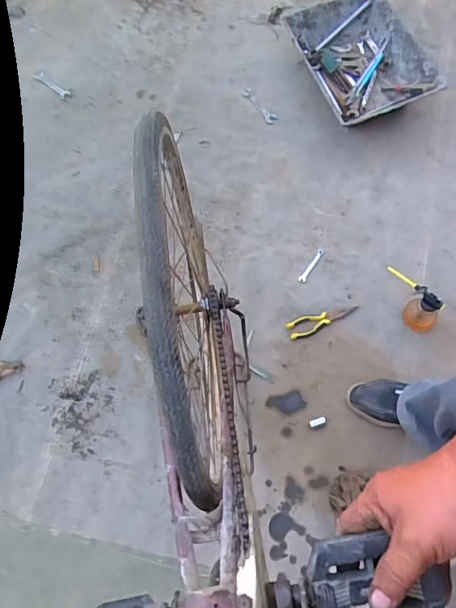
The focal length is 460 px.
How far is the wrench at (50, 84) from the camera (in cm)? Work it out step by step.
Edges: (35, 74), (70, 97)
Actual span across the line of sight ≈ 13.9 cm
Apparent span = √((70 − 35)² + (97 − 74)²) = 42 px
Distance from the camera = focal length × actual span / apparent span = 460 × 13.9 / 42 = 152.2 cm
